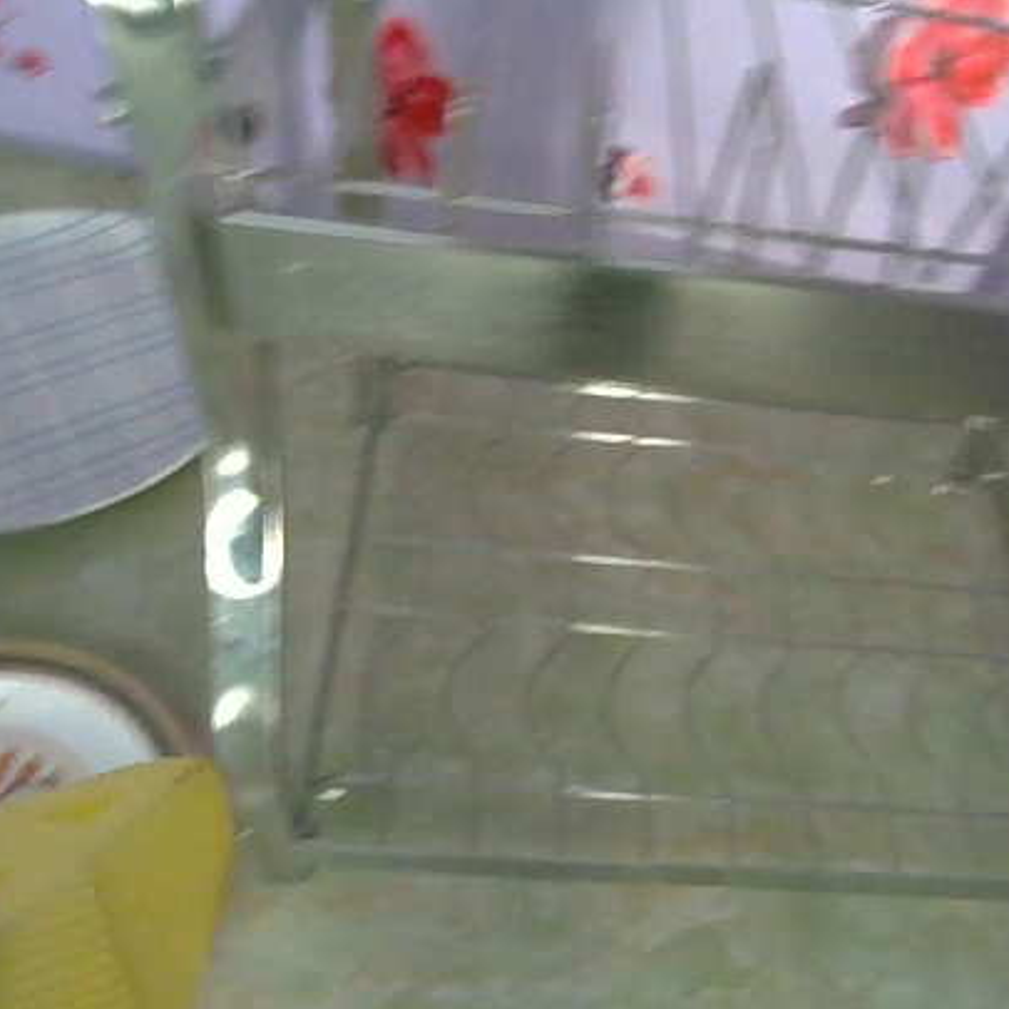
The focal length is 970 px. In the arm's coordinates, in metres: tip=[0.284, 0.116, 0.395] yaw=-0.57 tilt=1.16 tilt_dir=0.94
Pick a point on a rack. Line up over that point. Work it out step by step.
Rack: at (662, 316)
Where the gripper would land: below the picture
Gap right in the picture ≈ 0.012 m
Gap up in the picture ≈ 0.105 m
Picture right, in the arm's axes = (cos(yaw), sin(yaw)) = (cos(-0.57), sin(-0.57)) = (0.842, -0.540)
Picture up, in the arm's axes = (-sin(yaw), cos(yaw)) = (0.540, 0.842)
Move = gap right × picture right + gap up × picture up = 0.012 × (0.842, -0.540) + 0.105 × (0.540, 0.842) = (0.067, 0.082) m
Goal = tip + move = (0.284, 0.116) + (0.067, 0.082) = (0.351, 0.198) m
Distance to move = √(0.067² + 0.082²) = 0.106 m
Lined up to begin with (within 0.02 m)? 0.106 ≥ 0.02, so no
